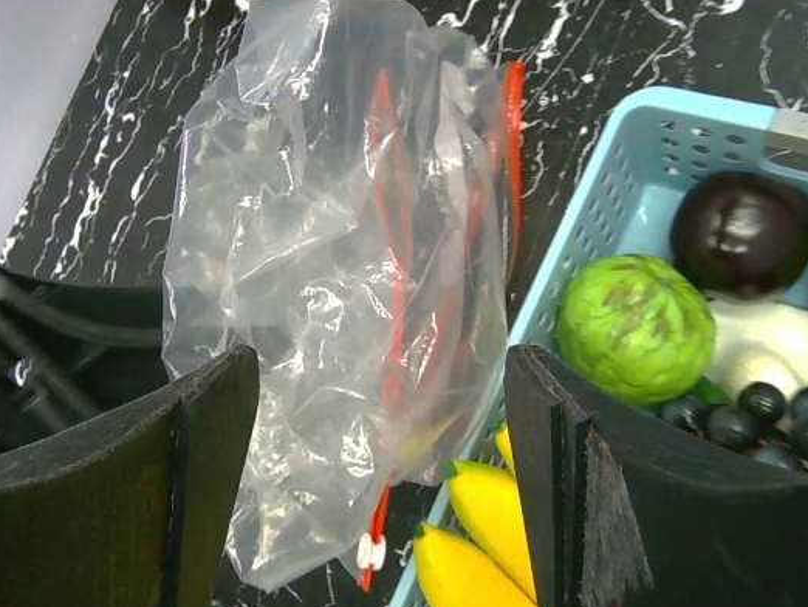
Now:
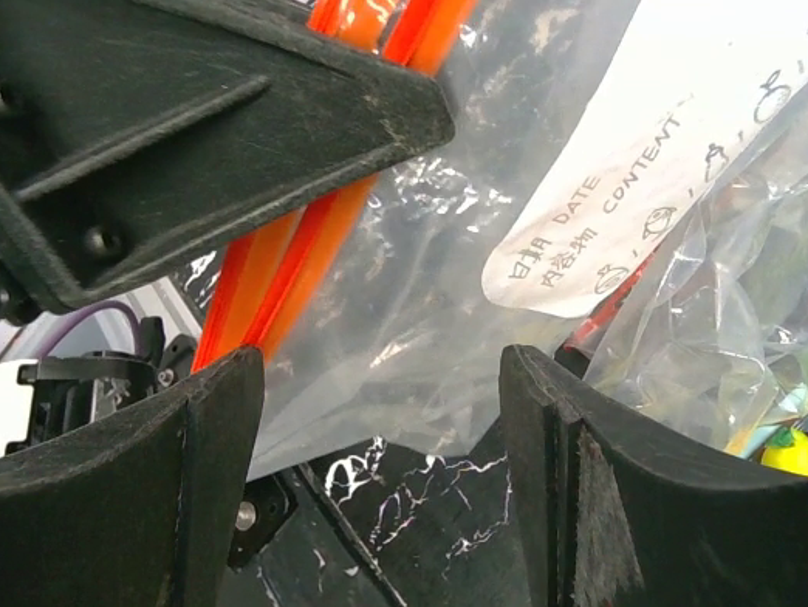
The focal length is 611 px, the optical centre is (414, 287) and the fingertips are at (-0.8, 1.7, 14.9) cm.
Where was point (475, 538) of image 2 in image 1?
out of view
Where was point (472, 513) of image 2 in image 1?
[304, 604]
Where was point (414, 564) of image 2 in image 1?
out of view
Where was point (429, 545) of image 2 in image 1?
out of view
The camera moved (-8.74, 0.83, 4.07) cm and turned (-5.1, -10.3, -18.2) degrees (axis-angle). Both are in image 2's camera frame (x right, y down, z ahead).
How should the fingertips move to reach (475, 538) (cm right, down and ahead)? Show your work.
In image 1: out of view, so can't triangulate
Depth ≈ 35.8 cm
Right of the camera = (x - centre x) * depth / focal length = (475 - 414) * 35.8 / 611 = 3.6 cm
Down from the camera = (y - centre y) * depth / focal length = (538 - 287) * 35.8 / 611 = 14.7 cm
From the fingertips = (right, down, depth) - fingertips = (3.6, 14.7, 35.8) - (-0.8, 1.7, 14.9) = (4.4, 13.0, 20.9) cm
Between the fingers? no
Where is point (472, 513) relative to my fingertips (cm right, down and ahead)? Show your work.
In image 1: (304, 604)
Lens distortion: small
With the camera's turn undone = (304, 604) rotated by (5.1, 10.3, 18.2) degrees = (337, 501)
Disparity in x = 337 - 472 = -135 px
Pixels from centre = 337 - 414 = -77 px
Depth = (focal length * move right - pixels from centre * move ahead) / disparity = (611 * (-8.74) - (-77) * 4.07) / (-135) = (-5340.14 - (-313.39)) / (-135) = -5026.75 / (-135) = 37.2 cm
Right of the camera = (x - centre x) * depth / focal length = (472 - 414) * 37.2 / 611 = 3.5 cm
Down from the camera = (y - centre y) * depth / focal length = (513 - 287) * 37.2 / 611 = 13.8 cm
From the fingertips = (right, down, depth) - fingertips = (3.5, 13.8, 37.2) - (-0.8, 1.7, 14.9) = (4.3, 12.1, 22.3) cm
Between the fingers? no
